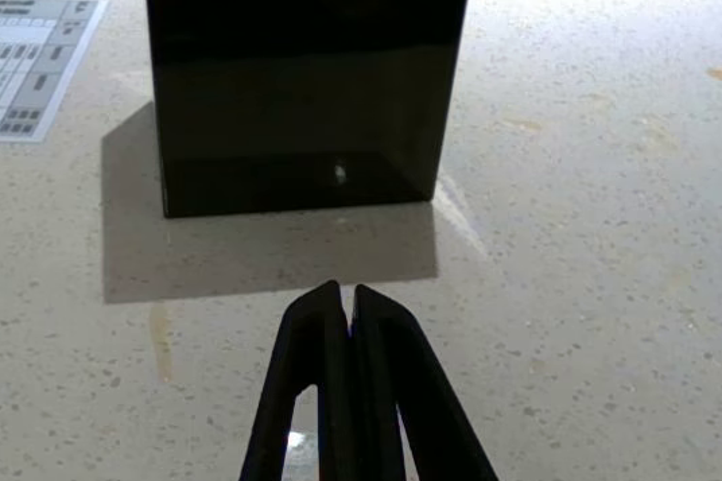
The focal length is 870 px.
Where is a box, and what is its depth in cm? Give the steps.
Location: (310, 28)
Edges: (150, 41), (460, 41)
Span in pixels = 460 − 150 = 310 px
Physical span ≈ 13.6 cm
Depth = focal length × physical span ÷ span in pixels = 870 × 13.6 ÷ 310 = 38.2 cm
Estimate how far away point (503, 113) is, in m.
0.511
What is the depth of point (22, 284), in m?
0.386
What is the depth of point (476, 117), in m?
0.505
